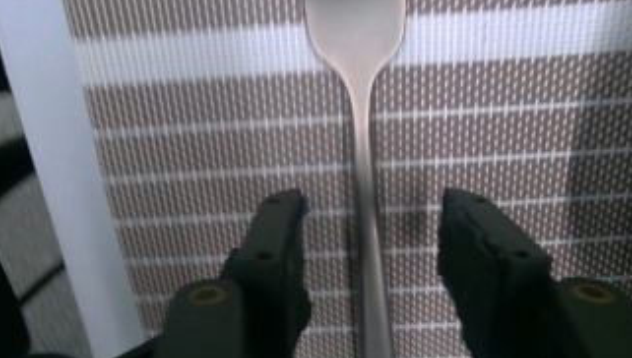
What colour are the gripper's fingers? The gripper's fingers are black.
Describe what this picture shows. Two dark gripper fingers are positioned on either side of a metal utensil's handle, which lies on a striped, woven-looking surface.
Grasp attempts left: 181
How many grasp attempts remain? 181 grasp attempts
closer one? the spot at [489, 268] / the spot at [121, 203] spot at [489, 268]
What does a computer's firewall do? A firewall filters network traffic, blocking connections that its rules don't allow.
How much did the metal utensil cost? I can't tell its price from the photo.
How far back from the lens is the fork at [365, 120] (centimeters)? Just the number. 11.0
